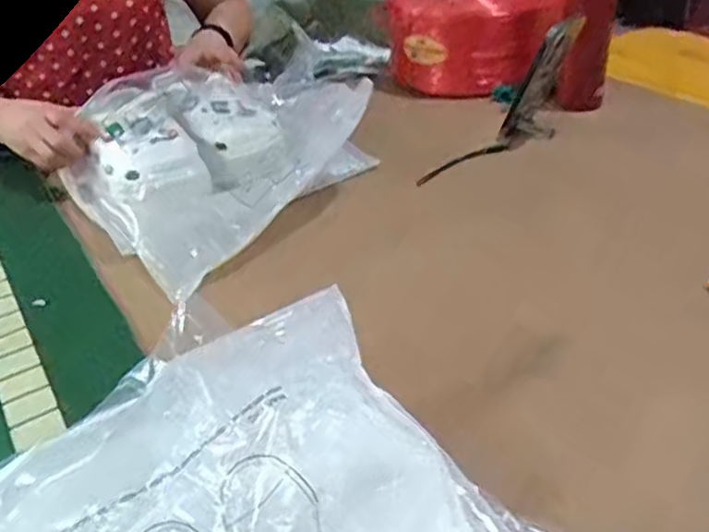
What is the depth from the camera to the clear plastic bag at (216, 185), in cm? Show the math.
Opposite edges: (147, 270), (368, 78)
True size parallel to the image plane ≈ 34.4 cm
Size in pixels = √((368 − 147)² + (270 − 78)²) = 293 px
Focal length ≈ 690 px
Distance = focal length × true size ÷ size in pixels = 690 × 34.4 ÷ 293 = 81.0 cm
